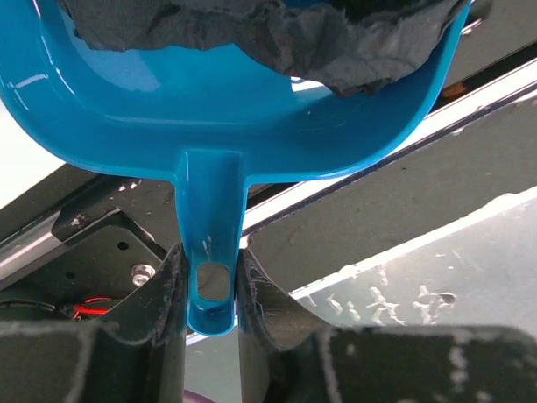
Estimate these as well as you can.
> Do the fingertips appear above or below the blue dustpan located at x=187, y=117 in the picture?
Below
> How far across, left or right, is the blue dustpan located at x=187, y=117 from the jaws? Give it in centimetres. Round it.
1 to the left
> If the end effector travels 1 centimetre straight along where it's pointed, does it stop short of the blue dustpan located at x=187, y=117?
Yes
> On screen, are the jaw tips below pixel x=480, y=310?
No
